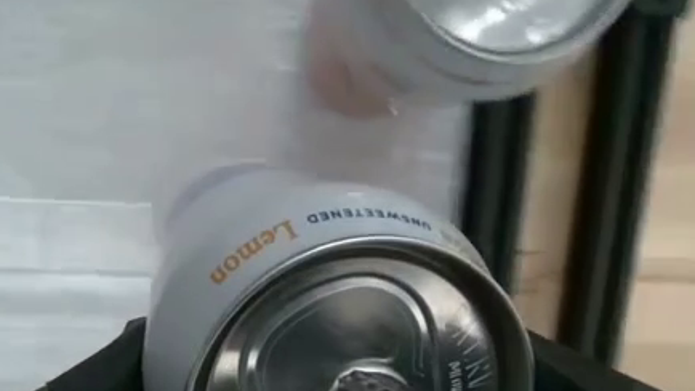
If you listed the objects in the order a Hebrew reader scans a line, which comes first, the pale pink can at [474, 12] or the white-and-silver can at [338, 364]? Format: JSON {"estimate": "the pale pink can"}
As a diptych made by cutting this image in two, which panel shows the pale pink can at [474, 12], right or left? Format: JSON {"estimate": "right"}
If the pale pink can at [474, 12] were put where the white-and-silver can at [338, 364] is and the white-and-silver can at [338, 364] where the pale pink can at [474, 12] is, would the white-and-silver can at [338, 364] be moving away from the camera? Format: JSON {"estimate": "yes"}
